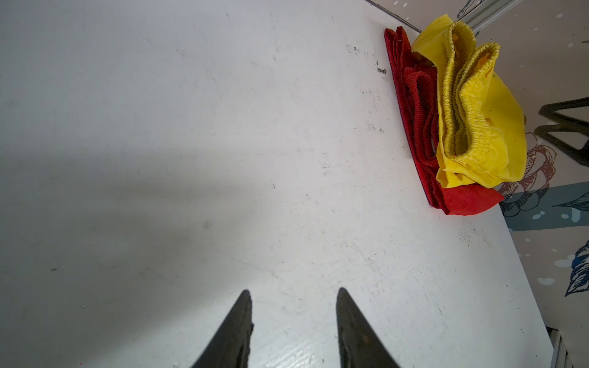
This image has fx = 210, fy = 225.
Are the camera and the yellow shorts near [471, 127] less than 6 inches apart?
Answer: Nope.
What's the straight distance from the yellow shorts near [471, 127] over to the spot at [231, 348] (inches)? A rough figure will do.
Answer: 13 inches.
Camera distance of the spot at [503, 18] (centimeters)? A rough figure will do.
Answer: 50 centimeters.
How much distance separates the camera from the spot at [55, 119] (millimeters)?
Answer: 116 millimeters.
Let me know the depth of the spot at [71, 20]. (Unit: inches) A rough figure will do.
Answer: 5 inches.
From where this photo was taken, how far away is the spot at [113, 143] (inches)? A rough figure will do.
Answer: 5 inches.
